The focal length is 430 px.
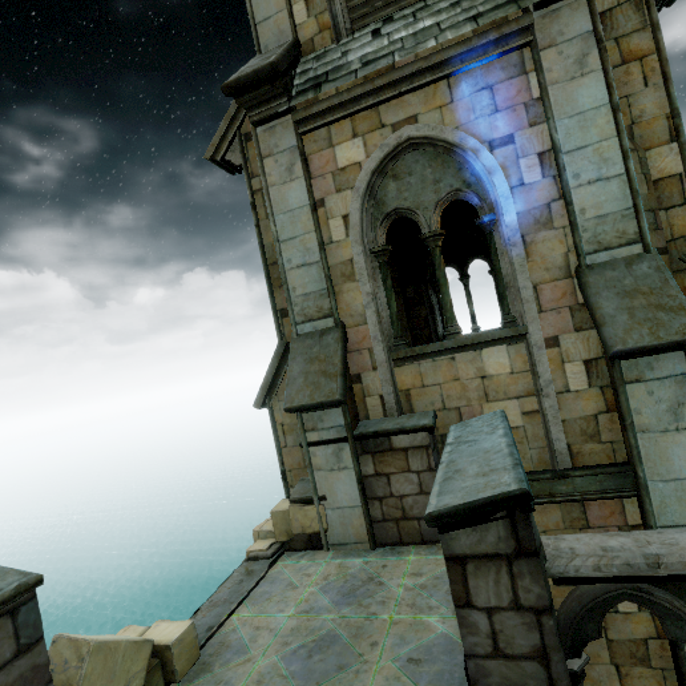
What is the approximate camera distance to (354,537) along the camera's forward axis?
610 centimetres

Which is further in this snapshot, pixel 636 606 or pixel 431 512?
pixel 636 606

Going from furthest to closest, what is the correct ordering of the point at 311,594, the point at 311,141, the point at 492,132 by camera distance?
the point at 311,141 → the point at 492,132 → the point at 311,594

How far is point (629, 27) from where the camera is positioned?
5.99m

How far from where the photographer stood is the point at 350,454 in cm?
608

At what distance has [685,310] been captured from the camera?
4.77 metres

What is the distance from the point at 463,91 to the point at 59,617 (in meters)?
98.2

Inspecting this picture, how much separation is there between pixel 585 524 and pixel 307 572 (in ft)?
12.3

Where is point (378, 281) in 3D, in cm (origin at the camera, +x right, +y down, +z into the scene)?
(53, -94, 649)

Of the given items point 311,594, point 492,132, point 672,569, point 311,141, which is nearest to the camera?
point 672,569

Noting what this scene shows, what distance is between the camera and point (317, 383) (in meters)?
6.07

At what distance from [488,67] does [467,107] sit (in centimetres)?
56

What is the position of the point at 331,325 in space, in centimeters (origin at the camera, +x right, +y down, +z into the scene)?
(-18, -27, 660)

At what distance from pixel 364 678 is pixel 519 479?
2386mm

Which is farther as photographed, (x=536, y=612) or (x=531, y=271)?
(x=531, y=271)

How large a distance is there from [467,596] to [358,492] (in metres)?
3.38

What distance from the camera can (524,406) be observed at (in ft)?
19.2

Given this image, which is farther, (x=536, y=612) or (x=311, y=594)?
(x=311, y=594)

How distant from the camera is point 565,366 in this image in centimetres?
569

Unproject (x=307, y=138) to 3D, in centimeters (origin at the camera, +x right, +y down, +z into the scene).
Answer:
(-56, -319, 668)

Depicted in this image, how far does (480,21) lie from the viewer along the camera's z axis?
567 cm

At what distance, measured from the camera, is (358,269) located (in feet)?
21.2

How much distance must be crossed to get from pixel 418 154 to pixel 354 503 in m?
5.14
